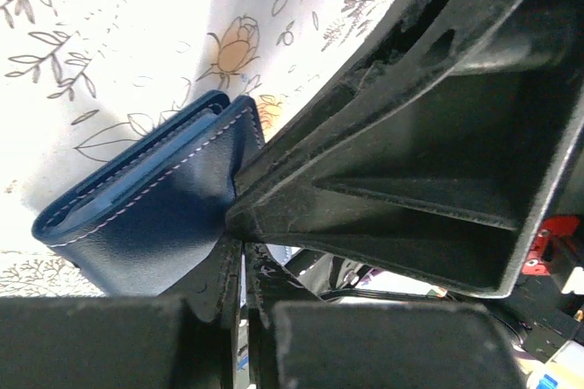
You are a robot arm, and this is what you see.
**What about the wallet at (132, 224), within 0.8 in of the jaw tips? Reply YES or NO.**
NO

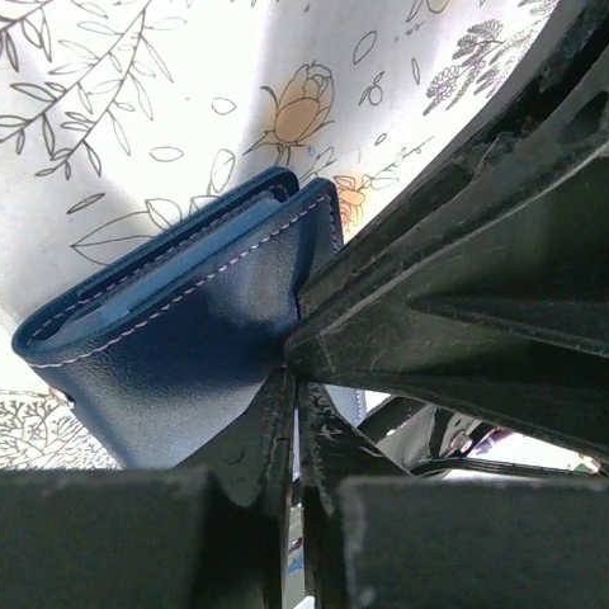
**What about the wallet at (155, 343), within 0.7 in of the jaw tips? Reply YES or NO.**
NO

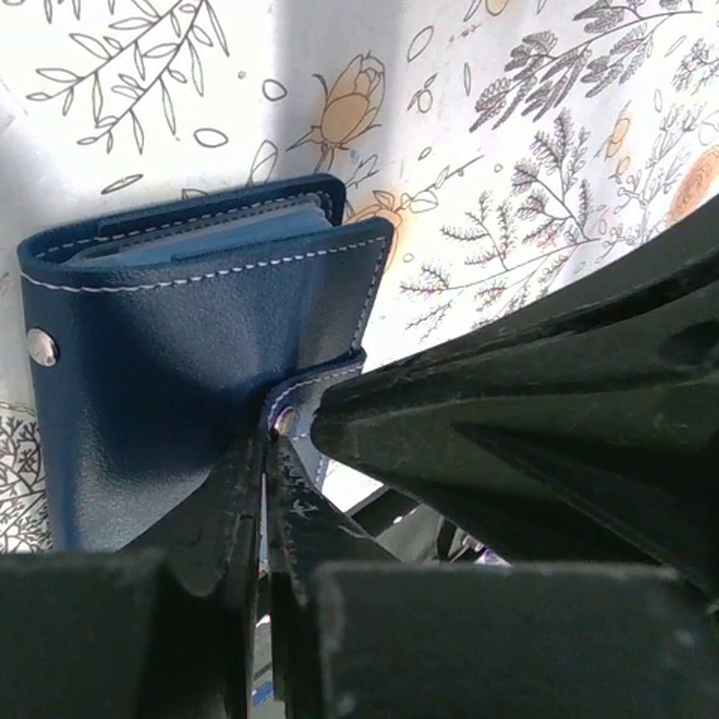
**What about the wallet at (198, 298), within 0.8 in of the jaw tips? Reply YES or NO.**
NO

